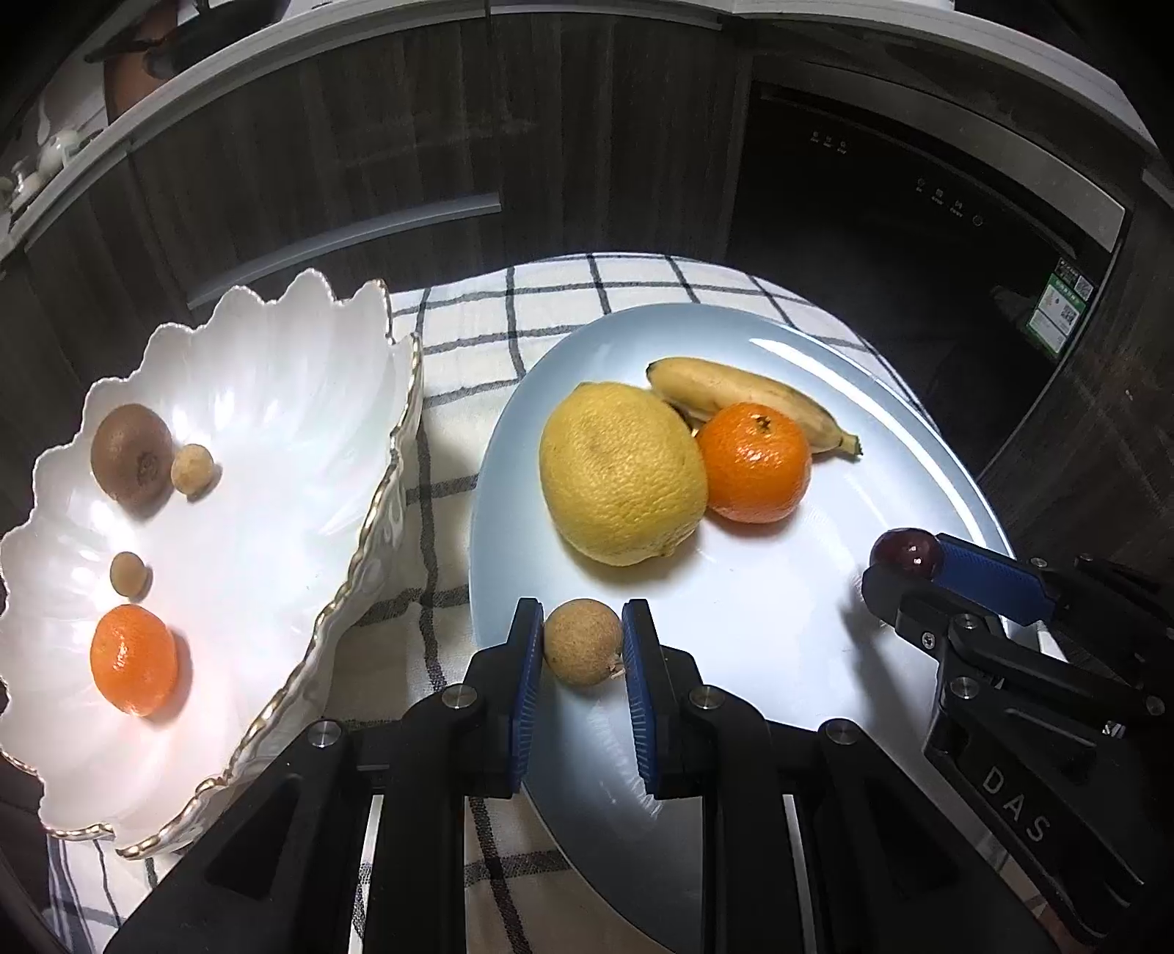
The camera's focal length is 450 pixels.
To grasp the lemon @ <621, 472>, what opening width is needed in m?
0.050m

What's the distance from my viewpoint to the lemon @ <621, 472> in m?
0.129m

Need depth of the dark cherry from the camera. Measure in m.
0.118m

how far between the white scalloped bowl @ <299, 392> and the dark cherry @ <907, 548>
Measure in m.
0.286m

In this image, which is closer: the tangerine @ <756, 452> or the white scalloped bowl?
the tangerine

